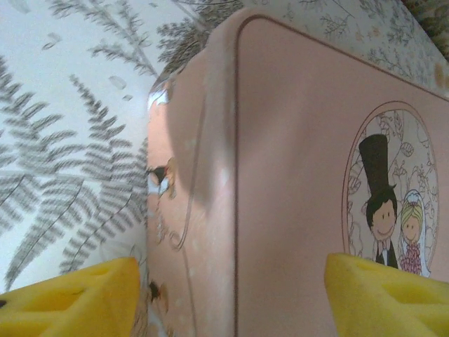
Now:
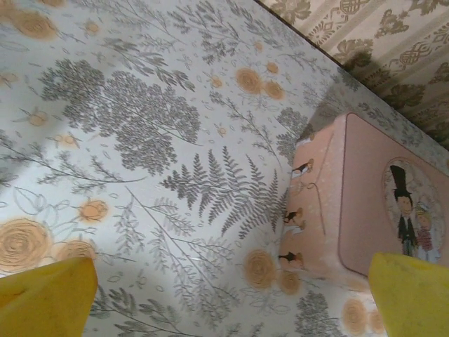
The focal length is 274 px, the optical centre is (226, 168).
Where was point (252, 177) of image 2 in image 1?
[94, 131]
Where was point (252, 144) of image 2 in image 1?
[90, 50]
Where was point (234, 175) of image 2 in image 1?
[37, 133]
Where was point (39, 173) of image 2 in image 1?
out of view
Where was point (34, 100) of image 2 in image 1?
out of view
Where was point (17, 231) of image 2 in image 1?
out of view
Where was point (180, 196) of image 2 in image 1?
out of view
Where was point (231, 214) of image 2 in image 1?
[32, 230]
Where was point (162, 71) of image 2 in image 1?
out of view
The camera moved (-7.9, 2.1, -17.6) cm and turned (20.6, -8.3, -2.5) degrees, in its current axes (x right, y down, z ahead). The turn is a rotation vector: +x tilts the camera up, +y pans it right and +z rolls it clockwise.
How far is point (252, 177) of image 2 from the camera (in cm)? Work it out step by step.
In image 1: (94, 131)
Lens distortion: small
Without the rotation = (94, 131) rotated by (-20.6, 8.3, 2.5) degrees = (138, 226)
Disparity in x = 138 - 252 = -114 px
Pixels from centre = 138 - 226 = -88 px
Depth = (focal length · move right - pixels from centre · move ahead) / disparity = (274 · (-7.9) - (-88) · (-17.6)) / (-114) = (-2164.6 - 1548.8) / (-114) = -3713.4 / (-114) = 32.6 cm
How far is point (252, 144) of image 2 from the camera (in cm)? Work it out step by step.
In image 1: (90, 50)
Lens distortion: small
Without the rotation = (90, 50) rotated by (-20.6, 8.3, 2.5) degrees = (148, 154)
Disparity in x = 148 - 252 = -104 px
Pixels from centre = 148 - 226 = -78 px
Depth = (focal length · move right - pixels from centre · move ahead) / disparity = (274 · (-7.9) - (-78) · (-17.6)) / (-104) = (-2164.6 - 1372.8) / (-104) = -3537.4 / (-104) = 34.0 cm
